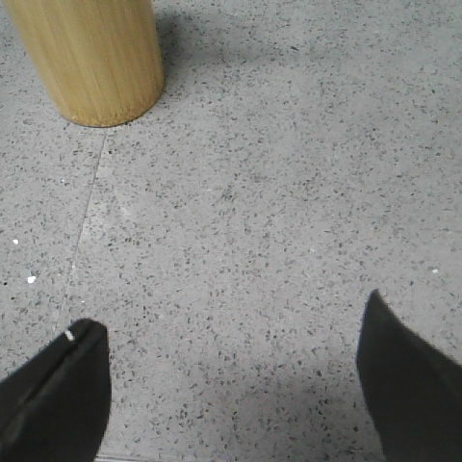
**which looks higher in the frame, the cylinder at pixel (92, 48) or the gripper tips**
the cylinder at pixel (92, 48)

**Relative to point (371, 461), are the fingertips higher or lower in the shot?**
higher

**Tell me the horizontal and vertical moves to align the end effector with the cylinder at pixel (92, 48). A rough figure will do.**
left by 75 millimeters and up by 67 millimeters

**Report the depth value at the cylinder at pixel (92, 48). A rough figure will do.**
263 millimeters

